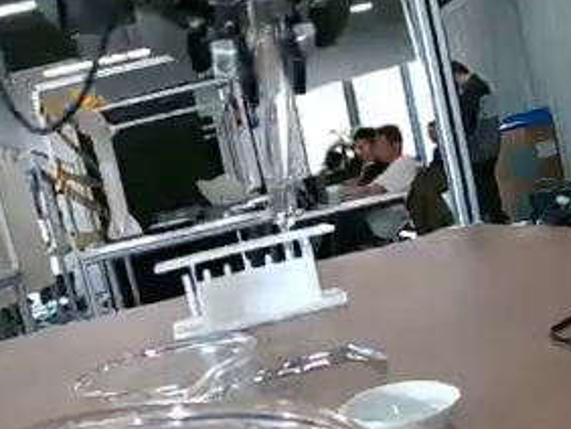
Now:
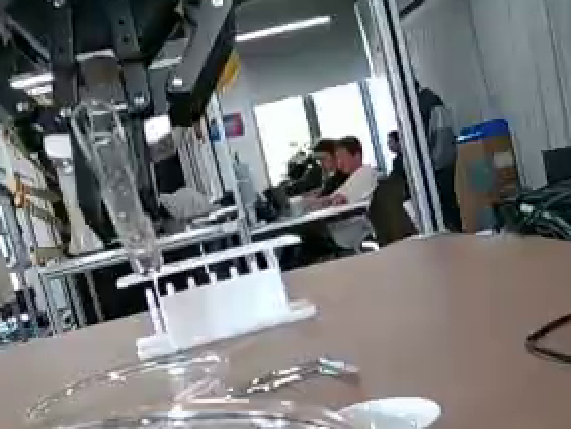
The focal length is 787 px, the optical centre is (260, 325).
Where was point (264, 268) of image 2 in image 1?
[298, 256]
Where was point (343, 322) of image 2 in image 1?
[374, 310]
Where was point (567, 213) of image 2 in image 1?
out of view
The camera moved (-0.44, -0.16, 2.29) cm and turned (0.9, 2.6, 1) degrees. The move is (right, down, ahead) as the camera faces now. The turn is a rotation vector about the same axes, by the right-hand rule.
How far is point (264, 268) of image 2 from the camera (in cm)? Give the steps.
Same point in image 1: (298, 256)
Lens distortion: small
Without the rotation = (298, 256) rotated by (-0.9, -2.6, -1) degrees = (261, 268)
Disparity in x = 261 - 264 = -3 px, too small to triangulate
Depth by eye ~ 99.7 cm
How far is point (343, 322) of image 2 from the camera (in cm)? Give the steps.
Same point in image 1: (374, 310)
Lens distortion: small
Without the rotation = (374, 310) rotated by (-0.9, -2.6, -1) degrees = (338, 321)
Disparity in x = 338 - 343 = -5 px, too small to triangulate
Depth by eye ~ 85.6 cm
